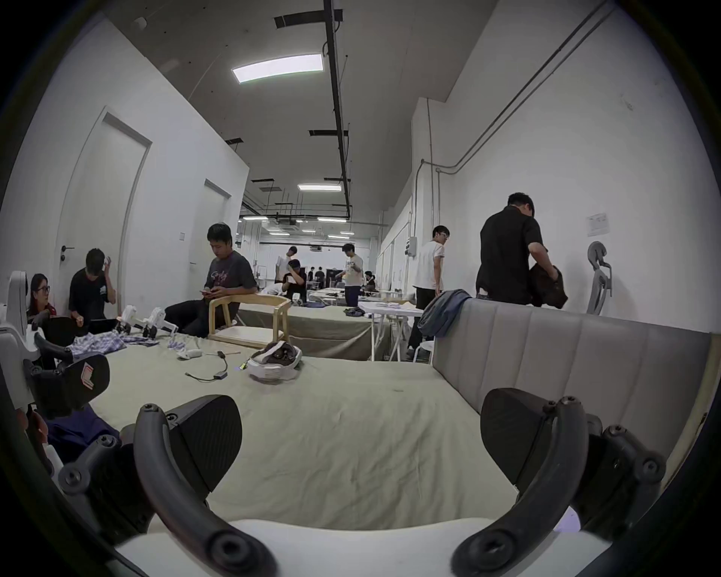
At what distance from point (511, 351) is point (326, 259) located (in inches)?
274.22

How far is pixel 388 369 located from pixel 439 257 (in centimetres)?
210.6

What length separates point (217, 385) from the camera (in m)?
0.600

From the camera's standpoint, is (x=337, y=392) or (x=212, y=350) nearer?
(x=337, y=392)

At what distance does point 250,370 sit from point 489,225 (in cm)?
159.2

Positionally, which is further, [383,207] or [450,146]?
[383,207]

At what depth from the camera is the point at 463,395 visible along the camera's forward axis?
2.263 ft

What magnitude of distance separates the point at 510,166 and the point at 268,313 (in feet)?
10.773

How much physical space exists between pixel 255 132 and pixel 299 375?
6.668 metres

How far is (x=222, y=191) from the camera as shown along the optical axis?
2968mm

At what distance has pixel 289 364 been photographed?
799 mm

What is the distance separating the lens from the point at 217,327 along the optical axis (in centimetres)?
144.0

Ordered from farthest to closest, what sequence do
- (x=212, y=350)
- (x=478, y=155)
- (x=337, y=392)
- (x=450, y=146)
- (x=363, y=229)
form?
(x=363, y=229), (x=450, y=146), (x=478, y=155), (x=212, y=350), (x=337, y=392)

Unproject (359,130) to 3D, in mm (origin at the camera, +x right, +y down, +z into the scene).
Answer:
(-38, -4356, 4832)

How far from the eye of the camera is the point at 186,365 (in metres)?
0.672

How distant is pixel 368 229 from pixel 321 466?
7.524m

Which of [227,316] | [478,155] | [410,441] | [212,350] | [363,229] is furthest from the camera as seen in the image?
[363,229]

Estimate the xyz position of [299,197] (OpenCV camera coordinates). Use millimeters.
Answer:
(-2285, -3444, 7382)

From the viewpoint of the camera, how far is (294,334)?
208.5 centimetres

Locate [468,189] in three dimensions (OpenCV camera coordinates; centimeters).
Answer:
(179.4, -165.4, 301.0)

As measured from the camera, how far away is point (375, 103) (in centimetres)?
381.4

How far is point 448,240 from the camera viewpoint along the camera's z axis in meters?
3.761
